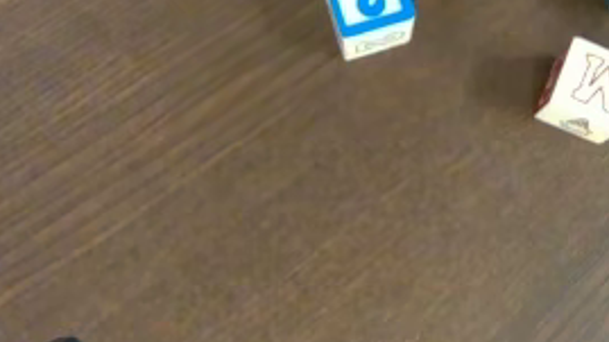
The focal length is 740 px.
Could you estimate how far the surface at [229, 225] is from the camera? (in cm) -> 30.2 cm
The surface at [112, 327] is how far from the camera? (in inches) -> 11.9 in
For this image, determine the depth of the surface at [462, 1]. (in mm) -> 306 mm
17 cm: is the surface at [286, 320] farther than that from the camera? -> yes
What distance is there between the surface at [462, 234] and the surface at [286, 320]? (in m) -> 0.076 m
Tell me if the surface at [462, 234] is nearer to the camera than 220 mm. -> no
